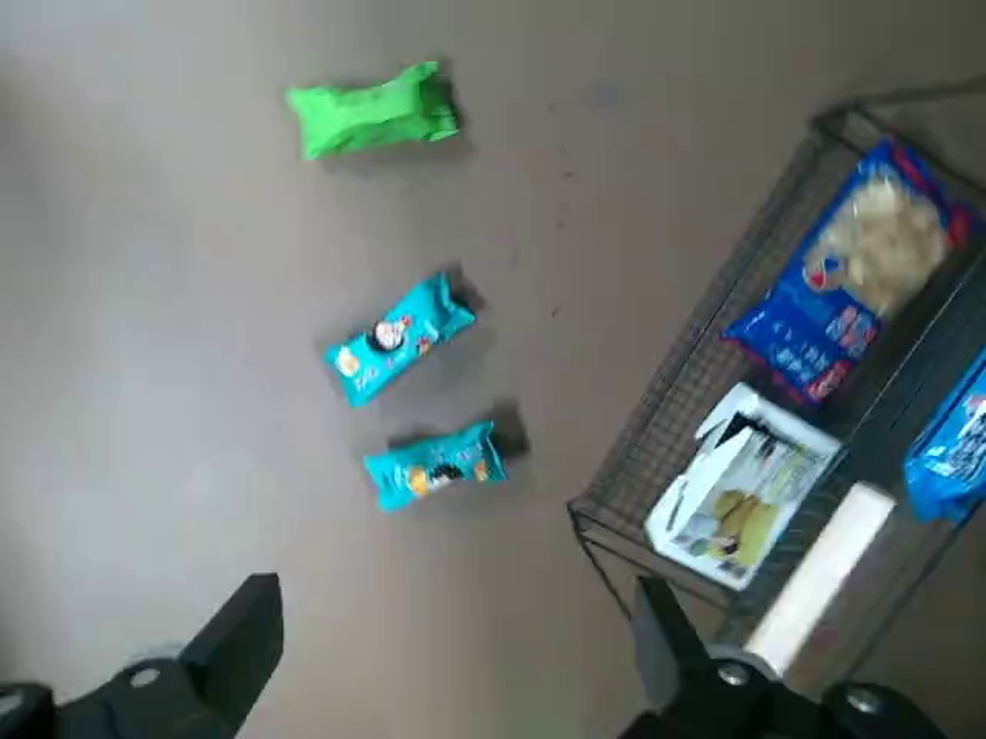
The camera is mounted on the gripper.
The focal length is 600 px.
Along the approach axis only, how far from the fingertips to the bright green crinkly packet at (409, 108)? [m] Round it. Around 0.33 meters.
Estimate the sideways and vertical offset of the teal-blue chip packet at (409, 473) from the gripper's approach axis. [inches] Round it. Left 3 inches, down 3 inches.
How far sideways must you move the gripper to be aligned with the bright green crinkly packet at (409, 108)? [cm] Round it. Left 6 centimeters.
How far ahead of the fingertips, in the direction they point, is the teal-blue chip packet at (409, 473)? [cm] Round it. Around 35 centimeters.
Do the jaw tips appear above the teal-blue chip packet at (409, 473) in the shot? No.
